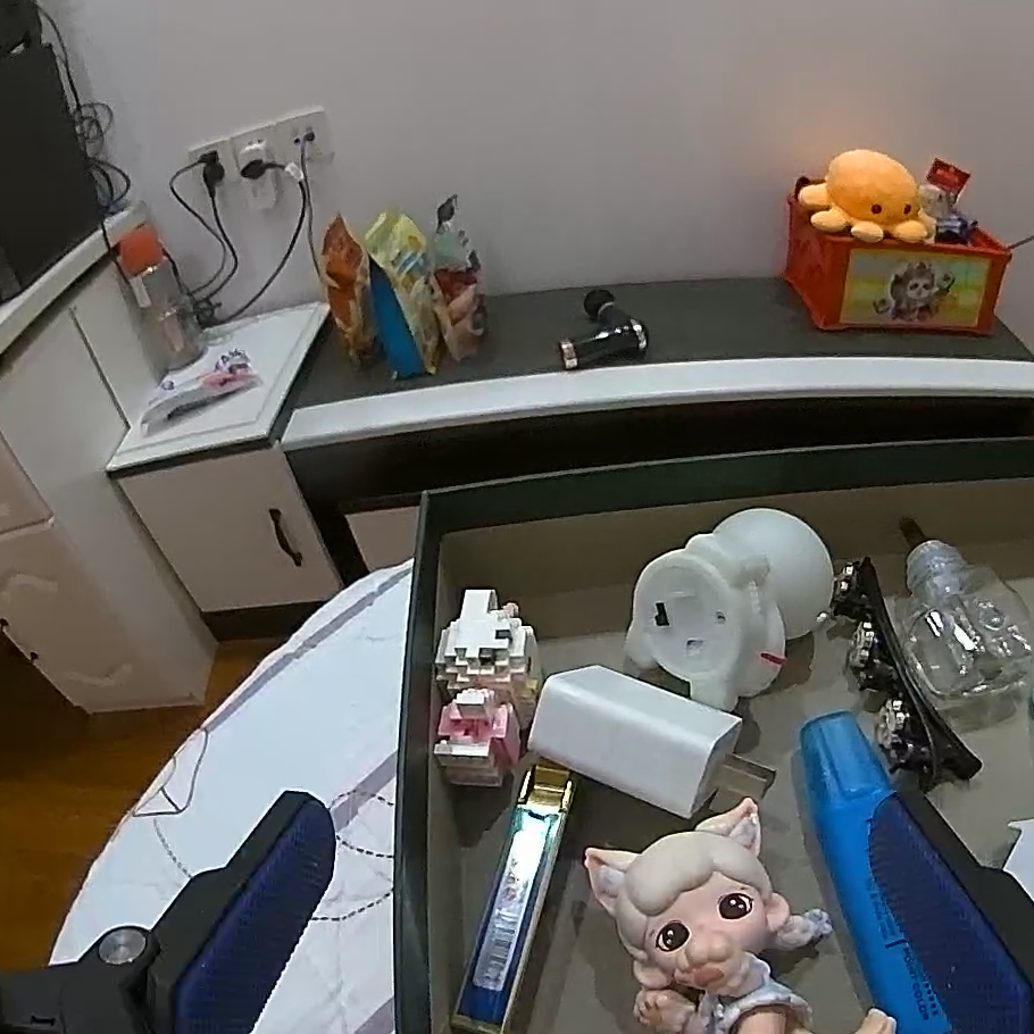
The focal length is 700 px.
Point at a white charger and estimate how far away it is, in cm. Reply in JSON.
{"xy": [630, 734], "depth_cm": 17.8}
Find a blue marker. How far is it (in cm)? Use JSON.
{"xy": [852, 819], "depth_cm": 18.0}
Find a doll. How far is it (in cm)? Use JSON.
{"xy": [715, 944], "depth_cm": 13.9}
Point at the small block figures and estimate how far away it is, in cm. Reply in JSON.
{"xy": [477, 703], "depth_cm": 18.3}
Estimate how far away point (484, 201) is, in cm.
98.7
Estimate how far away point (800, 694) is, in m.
0.23
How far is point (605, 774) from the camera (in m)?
0.18
